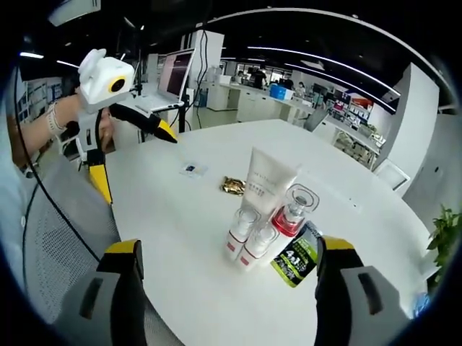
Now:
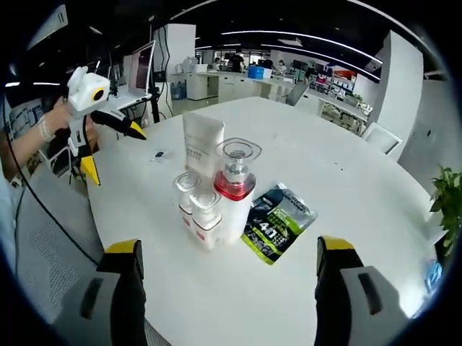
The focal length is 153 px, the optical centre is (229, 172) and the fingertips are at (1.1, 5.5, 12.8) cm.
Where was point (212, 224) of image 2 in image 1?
[262, 254]
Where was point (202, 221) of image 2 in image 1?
[255, 251]
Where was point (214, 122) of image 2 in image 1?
[289, 170]
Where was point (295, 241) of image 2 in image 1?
[314, 269]
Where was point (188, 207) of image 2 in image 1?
[240, 236]
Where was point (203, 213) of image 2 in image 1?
[260, 244]
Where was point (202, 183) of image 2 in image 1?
[261, 218]
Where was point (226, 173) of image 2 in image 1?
[286, 213]
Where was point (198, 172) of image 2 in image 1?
[255, 207]
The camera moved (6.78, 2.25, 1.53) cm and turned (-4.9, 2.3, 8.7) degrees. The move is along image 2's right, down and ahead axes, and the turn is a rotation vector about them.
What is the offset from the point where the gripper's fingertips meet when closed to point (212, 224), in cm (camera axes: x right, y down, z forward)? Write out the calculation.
Match in image 1: (262, 254)
Lens distortion: too large to triangulate
Depth by eye ≈ 16.5 cm
Right of the camera ≈ -1.9 cm
Down from the camera ≈ 5.9 cm
Offset = (right, down, depth) − fingertips = (-1.9, 5.9, 16.5) − (1.1, 5.5, 12.8) = (-3.0, 0.4, 3.7) cm
Between the fingers? no
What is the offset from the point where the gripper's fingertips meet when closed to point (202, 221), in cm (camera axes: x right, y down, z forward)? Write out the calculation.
Match in image 1: (255, 251)
Lens distortion: too large to triangulate
Depth by eye ≈ 16.1 cm
Right of the camera ≈ -3.0 cm
Down from the camera ≈ 5.4 cm
Offset = (right, down, depth) − fingertips = (-3.0, 5.4, 16.1) − (1.1, 5.5, 12.8) = (-4.1, -0.1, 3.3) cm
Between the fingers? no
